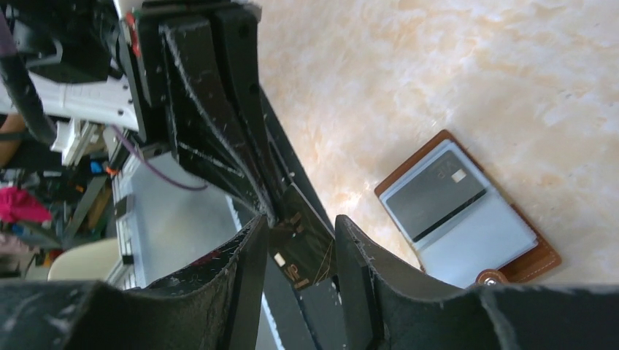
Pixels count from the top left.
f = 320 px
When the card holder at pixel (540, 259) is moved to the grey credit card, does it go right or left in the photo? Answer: left
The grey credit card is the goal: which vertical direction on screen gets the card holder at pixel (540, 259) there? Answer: up
